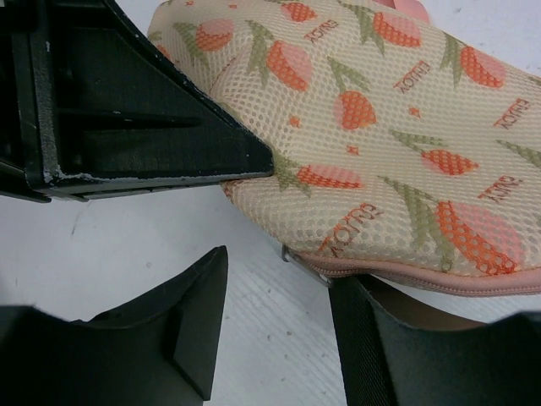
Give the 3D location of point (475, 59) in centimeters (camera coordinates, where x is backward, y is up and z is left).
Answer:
(-17.5, 7.9, -10.6)

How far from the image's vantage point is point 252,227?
26.5cm

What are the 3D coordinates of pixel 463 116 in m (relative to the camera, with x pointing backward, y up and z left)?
(-0.164, 0.046, -0.093)

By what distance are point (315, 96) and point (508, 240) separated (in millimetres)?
98

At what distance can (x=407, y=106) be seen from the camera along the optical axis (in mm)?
163

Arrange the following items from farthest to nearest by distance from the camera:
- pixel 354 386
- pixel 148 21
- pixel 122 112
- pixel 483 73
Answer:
pixel 148 21 → pixel 483 73 → pixel 122 112 → pixel 354 386

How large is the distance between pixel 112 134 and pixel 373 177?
3.96 inches

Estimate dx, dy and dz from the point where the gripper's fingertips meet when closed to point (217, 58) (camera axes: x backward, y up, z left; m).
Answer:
(-0.013, 0.091, 0.028)

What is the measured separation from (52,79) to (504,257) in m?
0.15

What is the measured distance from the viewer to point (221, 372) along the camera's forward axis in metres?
0.25

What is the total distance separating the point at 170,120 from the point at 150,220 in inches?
7.51

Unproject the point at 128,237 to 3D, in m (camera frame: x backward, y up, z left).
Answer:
(-0.299, -0.026, 0.135)

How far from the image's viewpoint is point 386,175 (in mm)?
135

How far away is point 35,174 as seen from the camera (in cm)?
9.9

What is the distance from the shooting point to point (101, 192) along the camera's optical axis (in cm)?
12.7

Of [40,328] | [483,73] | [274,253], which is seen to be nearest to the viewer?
[40,328]

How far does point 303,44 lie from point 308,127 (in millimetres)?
46

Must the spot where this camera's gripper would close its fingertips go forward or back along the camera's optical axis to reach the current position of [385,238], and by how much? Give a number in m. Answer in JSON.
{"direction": "back", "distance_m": 0.039}

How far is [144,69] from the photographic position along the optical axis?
0.12 metres

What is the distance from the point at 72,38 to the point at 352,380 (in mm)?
147

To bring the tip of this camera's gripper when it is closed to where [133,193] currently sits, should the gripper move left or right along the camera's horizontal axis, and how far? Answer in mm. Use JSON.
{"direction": "left", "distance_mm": 59}

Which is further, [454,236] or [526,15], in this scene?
[526,15]

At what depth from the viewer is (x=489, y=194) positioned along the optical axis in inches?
4.99

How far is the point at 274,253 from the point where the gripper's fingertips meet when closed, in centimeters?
10.7

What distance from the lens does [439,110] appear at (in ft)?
0.54

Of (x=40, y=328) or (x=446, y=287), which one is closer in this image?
(x=40, y=328)

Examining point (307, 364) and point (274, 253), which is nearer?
point (307, 364)
